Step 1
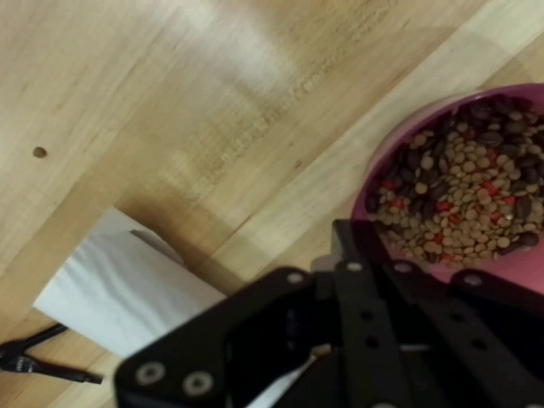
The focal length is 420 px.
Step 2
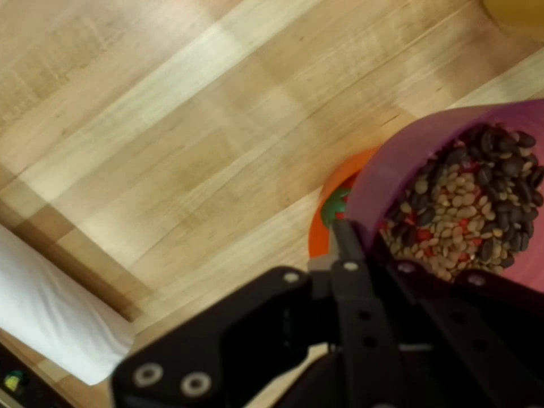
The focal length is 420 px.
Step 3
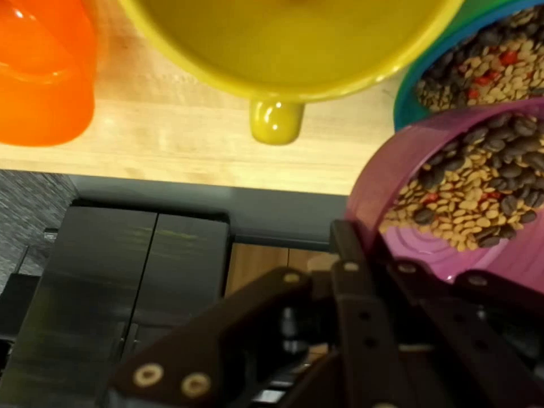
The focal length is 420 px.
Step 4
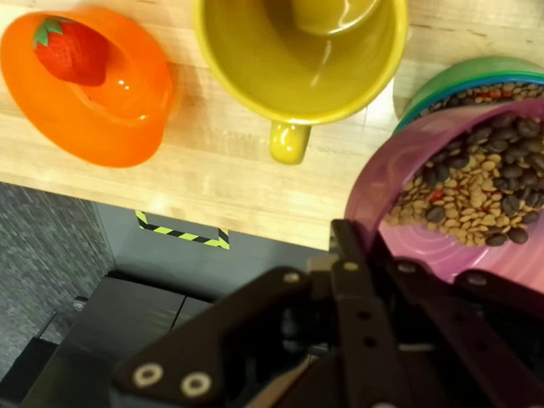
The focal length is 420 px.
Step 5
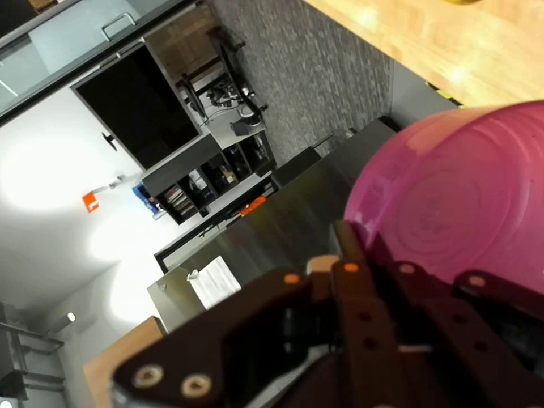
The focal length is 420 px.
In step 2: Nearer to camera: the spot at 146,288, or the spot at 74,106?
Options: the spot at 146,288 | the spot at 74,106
the spot at 74,106

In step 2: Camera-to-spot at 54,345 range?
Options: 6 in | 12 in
12 in

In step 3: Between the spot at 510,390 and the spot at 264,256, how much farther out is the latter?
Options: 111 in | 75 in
111 in

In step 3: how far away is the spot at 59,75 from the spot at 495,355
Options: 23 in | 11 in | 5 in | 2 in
11 in

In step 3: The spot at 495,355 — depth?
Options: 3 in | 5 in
3 in

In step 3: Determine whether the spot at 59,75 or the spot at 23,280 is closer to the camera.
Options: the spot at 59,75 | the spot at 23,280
the spot at 59,75

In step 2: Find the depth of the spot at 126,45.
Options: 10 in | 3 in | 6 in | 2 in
10 in

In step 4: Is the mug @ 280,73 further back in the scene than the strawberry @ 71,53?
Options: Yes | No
No

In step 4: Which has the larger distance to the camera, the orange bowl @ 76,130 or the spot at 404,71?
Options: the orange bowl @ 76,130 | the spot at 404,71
the orange bowl @ 76,130

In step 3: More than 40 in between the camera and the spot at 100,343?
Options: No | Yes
Yes

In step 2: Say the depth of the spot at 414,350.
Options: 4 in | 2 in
4 in

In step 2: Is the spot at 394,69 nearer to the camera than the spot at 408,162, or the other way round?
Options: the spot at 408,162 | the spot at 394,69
the spot at 408,162

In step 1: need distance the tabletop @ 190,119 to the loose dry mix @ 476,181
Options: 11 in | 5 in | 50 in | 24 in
5 in

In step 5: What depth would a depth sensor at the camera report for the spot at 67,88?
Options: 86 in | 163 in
163 in

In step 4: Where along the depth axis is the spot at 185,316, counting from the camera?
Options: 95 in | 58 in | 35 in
95 in

